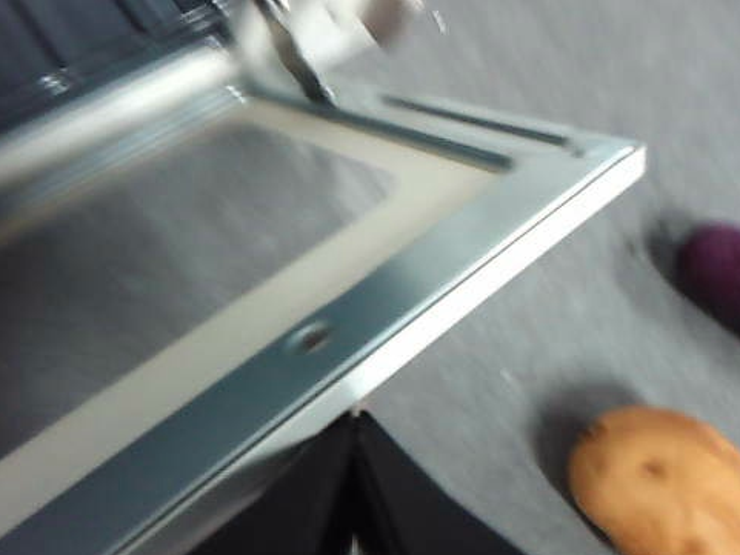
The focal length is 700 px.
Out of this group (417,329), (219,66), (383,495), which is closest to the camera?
(383,495)

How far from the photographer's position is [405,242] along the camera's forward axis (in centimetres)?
16.5

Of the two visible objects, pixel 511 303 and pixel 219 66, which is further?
pixel 511 303

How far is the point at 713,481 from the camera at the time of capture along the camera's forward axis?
0.274m

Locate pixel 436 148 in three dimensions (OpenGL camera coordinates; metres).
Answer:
(0.019, 0.037, -0.203)

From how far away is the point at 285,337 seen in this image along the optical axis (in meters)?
0.143

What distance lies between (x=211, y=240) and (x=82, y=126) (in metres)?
0.067

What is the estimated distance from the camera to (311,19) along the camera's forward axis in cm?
23.9

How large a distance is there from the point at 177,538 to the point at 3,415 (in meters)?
0.170

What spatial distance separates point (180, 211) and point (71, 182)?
0.142 feet

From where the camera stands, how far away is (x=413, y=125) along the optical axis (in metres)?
0.213

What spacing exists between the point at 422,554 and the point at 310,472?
0.089 ft

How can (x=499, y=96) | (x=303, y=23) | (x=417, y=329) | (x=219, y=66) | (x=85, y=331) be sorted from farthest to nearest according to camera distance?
1. (x=499, y=96)
2. (x=219, y=66)
3. (x=85, y=331)
4. (x=303, y=23)
5. (x=417, y=329)

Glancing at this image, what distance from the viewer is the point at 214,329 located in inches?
6.35

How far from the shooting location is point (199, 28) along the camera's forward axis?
0.283 meters

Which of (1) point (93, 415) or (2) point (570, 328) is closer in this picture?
(1) point (93, 415)

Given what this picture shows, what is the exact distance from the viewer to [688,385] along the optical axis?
0.353 m

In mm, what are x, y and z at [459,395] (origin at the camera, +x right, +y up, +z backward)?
(40, -53, -311)

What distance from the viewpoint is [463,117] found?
0.209m

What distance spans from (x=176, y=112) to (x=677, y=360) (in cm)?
26.7

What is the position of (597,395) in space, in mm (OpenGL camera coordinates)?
(108, -56, -334)

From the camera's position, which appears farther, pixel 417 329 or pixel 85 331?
pixel 85 331

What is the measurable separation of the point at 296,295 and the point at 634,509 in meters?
0.190
